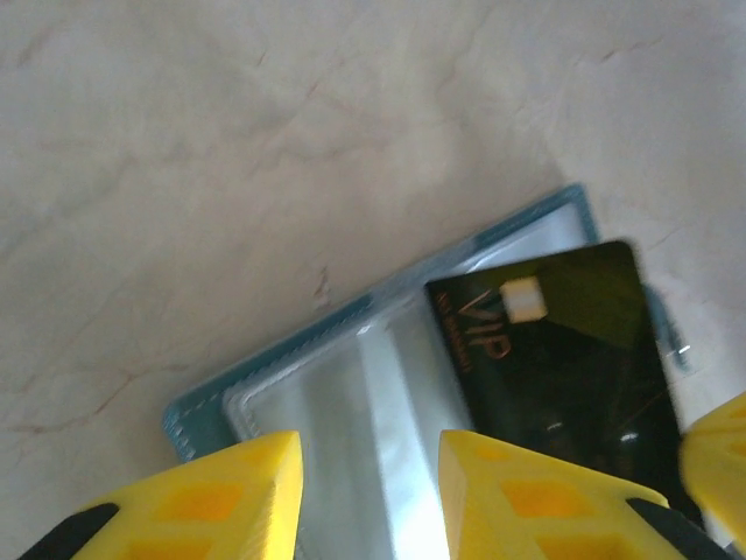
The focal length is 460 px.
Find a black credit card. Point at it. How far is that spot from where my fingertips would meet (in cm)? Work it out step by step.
Where the fingertips would meet: pixel (370, 454), depth ≈ 9.3 cm
Black credit card: pixel (560, 361), depth ≈ 12.0 cm
Ahead = object depth − fingertip depth = 12.0 − 9.3 = 2.7 cm
Right of the fingertips ≈ 5.0 cm
Down from the fingertips ≈ -1.4 cm
Distance = √(ahead² + right² + down²) = √(2.7² + 5.0² + (-1.4)²) = 5.9 cm
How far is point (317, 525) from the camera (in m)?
0.119
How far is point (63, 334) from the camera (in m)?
0.092
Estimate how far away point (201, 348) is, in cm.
10.6
